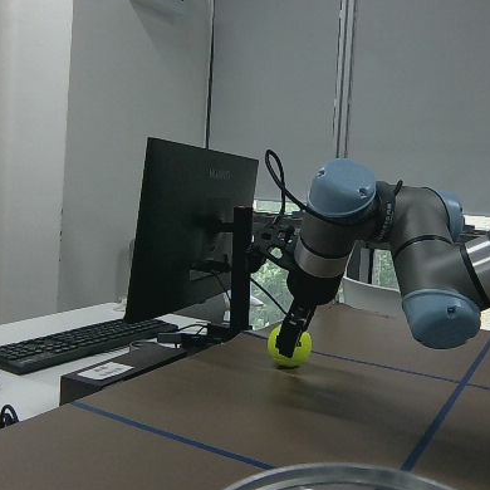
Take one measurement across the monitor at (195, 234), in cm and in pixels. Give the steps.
Actual size ≈ 31.5 cm
Opposite edges: (188, 307), (204, 148)
Apparent size = √((204 − 188)² + (307 − 148)²) = 160 px
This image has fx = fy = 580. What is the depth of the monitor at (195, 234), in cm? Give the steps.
Distance = focal length × actual size / apparent size = 580 × 31.5 / 160 = 114.2 cm
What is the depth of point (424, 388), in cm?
85.0
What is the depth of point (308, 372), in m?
0.885
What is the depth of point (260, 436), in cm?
65.2
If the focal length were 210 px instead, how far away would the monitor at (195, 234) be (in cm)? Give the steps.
Distance = focal length × actual size / apparent size = 210 × 31.5 / 160 = 41.3 cm
